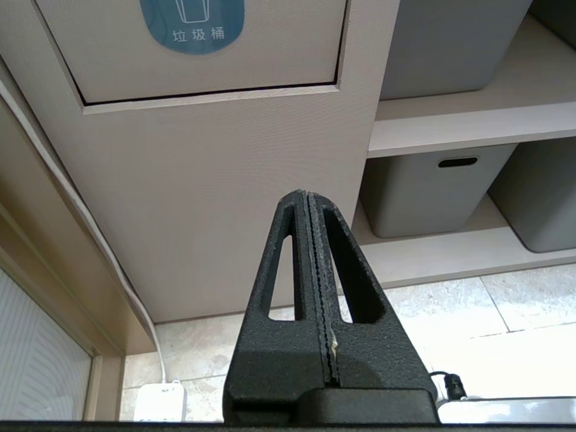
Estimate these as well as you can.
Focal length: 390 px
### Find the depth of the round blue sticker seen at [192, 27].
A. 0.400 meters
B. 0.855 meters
A

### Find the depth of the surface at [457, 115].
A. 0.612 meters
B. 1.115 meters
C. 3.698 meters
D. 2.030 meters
A

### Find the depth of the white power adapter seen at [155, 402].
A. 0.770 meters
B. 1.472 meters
A

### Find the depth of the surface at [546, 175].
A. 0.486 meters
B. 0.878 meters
B

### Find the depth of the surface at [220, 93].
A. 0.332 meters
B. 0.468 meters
B

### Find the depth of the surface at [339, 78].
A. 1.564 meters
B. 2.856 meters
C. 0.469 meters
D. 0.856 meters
C

